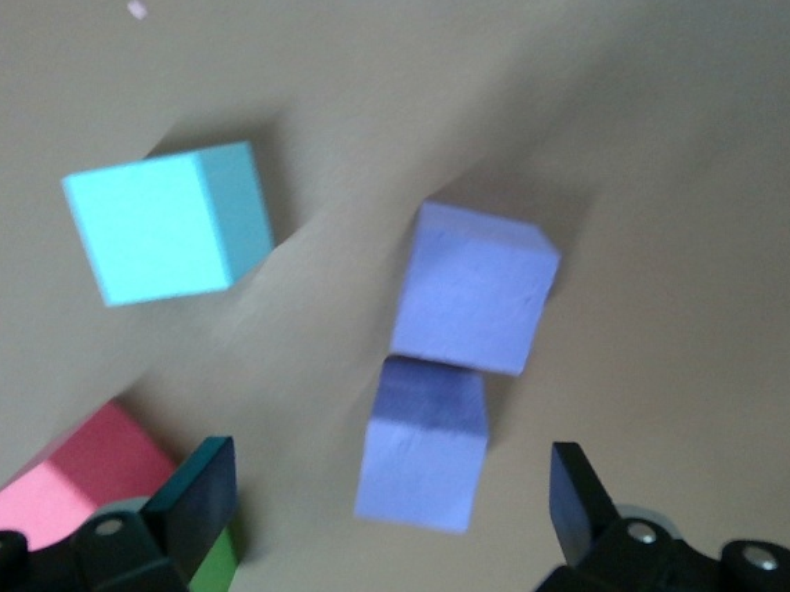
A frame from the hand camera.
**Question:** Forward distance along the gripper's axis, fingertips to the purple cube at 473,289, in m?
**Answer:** approx. 0.075 m

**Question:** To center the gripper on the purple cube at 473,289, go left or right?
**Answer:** right

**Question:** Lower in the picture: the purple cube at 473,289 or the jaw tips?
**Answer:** the jaw tips

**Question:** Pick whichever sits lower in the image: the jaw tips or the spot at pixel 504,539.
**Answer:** the spot at pixel 504,539

